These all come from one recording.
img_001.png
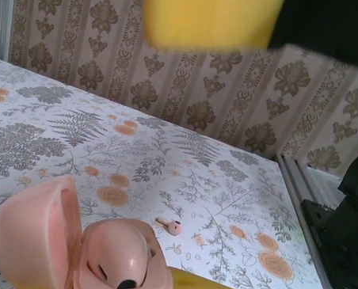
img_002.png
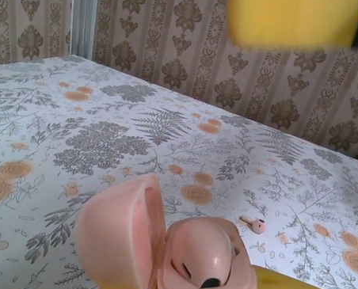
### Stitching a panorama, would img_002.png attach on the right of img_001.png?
no

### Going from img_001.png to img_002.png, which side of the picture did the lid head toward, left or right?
right

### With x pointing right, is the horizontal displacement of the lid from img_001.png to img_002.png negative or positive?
positive

